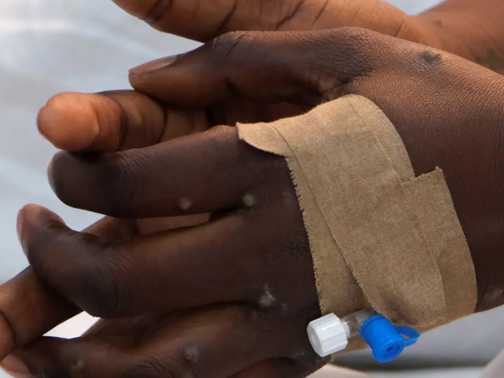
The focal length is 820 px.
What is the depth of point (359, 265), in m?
0.228
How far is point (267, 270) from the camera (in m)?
0.235
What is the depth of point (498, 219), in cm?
24.0
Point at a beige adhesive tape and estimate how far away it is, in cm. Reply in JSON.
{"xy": [372, 216], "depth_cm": 22.9}
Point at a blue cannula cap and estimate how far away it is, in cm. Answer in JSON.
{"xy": [386, 338], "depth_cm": 22.4}
